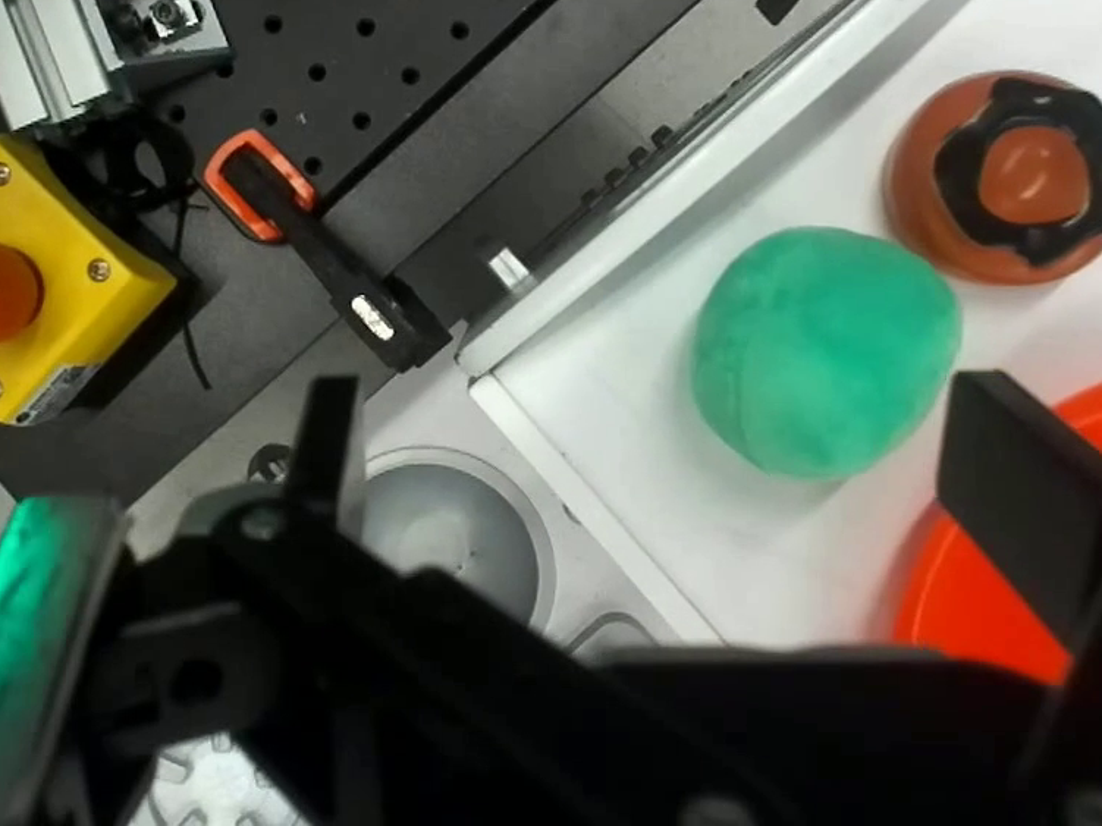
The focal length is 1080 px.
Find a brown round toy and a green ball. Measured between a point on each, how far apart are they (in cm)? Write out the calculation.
Brown round toy: at (1010, 182), depth ≈ 28.6 cm
Green ball: at (826, 339), depth ≈ 25.4 cm
Gap across the image ≈ 7.2 cm
Depth gap = 28.6 − 25.4 = 3.2 cm
Total distance = √(gap across the image² + depth gap²) = √(7.2² + 3.2²) = 7.9 cm
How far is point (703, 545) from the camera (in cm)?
31.3
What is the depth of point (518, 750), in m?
0.08
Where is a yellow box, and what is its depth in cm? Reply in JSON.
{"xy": [5, 204], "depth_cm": 37.1}
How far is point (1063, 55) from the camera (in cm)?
31.0
